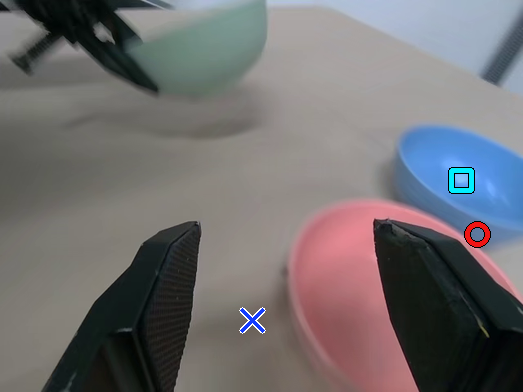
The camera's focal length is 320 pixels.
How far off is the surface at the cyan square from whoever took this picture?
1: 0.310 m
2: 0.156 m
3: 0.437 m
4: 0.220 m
1: 0.310 m

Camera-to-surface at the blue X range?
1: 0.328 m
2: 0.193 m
2: 0.193 m

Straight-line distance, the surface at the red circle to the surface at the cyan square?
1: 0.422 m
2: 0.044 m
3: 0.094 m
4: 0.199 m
3: 0.094 m

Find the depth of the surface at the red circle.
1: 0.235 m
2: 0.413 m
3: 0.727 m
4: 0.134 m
1: 0.235 m

